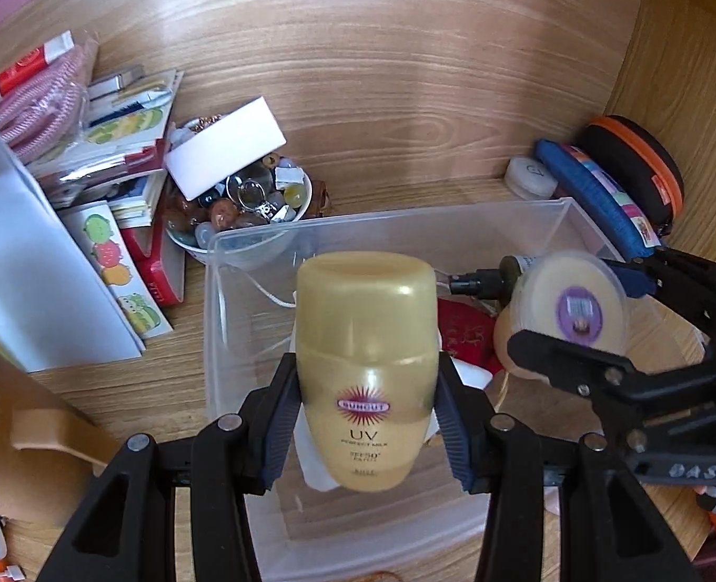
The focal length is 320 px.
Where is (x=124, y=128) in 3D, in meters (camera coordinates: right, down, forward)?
(-0.116, -0.078, 0.112)

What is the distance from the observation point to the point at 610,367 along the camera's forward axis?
0.087 m

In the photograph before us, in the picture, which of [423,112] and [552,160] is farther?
[552,160]

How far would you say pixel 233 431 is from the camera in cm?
7.2

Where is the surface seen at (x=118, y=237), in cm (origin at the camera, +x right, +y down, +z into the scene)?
(-12.6, -2.7, 13.4)

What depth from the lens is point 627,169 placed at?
247 millimetres

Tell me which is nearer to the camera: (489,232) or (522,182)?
(489,232)

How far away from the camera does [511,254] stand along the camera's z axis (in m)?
0.236

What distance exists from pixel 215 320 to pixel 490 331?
0.516 feet

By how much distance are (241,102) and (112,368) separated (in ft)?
0.716

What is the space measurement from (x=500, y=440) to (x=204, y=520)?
68mm

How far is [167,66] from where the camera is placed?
0.158 meters

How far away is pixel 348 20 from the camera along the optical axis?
176 mm

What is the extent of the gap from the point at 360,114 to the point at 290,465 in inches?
10.46

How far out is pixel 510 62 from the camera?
0.232m

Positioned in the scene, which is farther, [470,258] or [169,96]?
[470,258]

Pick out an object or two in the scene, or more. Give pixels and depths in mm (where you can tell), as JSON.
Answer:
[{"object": "clear plastic bin", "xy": [242, 276]}, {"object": "gold sunscreen bottle", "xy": [365, 360], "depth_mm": 88}, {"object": "white box", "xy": [226, 150], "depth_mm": 165}, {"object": "small dark green bottle", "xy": [494, 281], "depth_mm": 207}]

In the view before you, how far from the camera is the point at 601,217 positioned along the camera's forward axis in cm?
25.9
